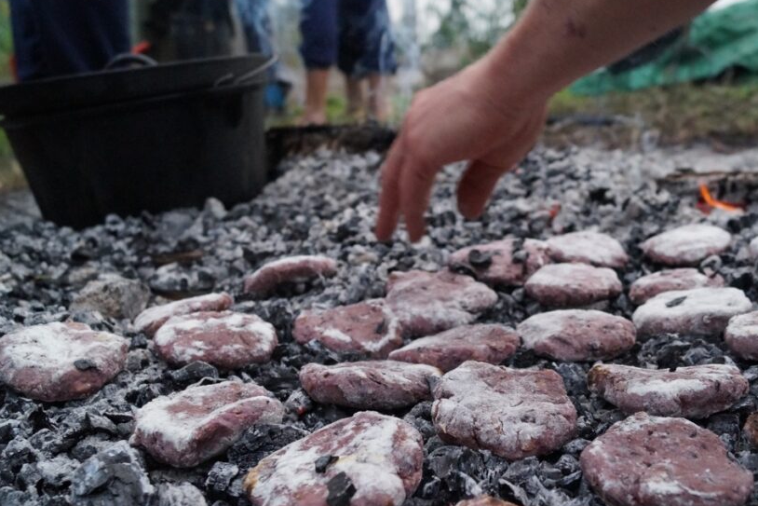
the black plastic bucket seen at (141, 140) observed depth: 890 millimeters
